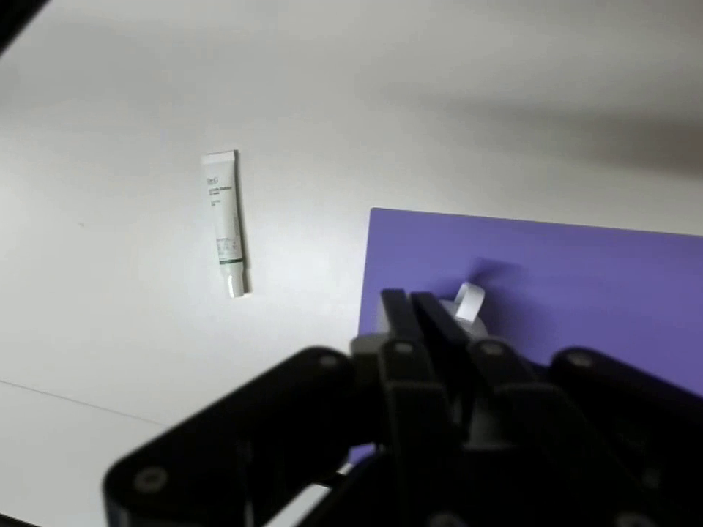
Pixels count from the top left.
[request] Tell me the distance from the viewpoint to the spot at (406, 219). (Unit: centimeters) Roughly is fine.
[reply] 50 cm
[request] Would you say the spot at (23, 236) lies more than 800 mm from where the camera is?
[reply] No
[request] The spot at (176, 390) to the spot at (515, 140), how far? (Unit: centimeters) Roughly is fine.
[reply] 42 cm
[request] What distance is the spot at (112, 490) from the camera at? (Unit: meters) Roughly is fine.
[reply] 0.08 m
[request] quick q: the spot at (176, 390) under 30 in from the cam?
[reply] Yes
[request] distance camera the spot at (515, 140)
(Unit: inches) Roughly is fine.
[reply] 19 in
